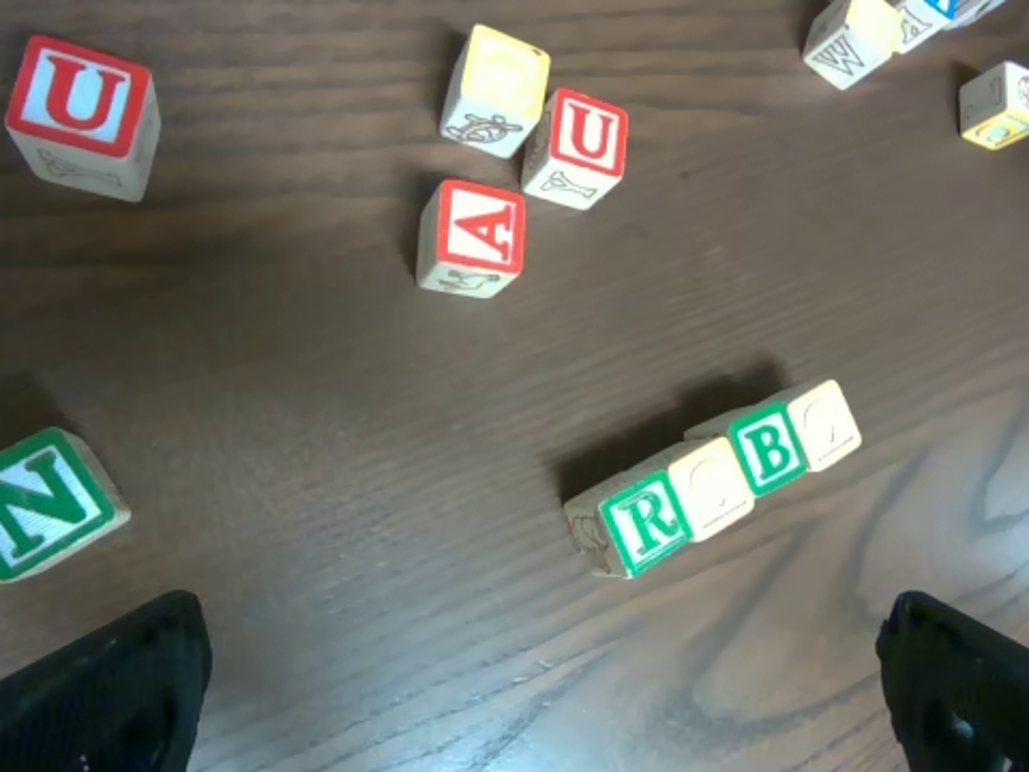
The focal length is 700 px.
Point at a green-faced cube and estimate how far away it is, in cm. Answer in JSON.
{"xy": [31, 502], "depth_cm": 17.3}
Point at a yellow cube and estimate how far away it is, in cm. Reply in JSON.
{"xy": [1002, 97], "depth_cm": 36.8}
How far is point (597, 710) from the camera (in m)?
0.254
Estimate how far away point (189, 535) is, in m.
0.213
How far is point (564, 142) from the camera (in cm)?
25.3
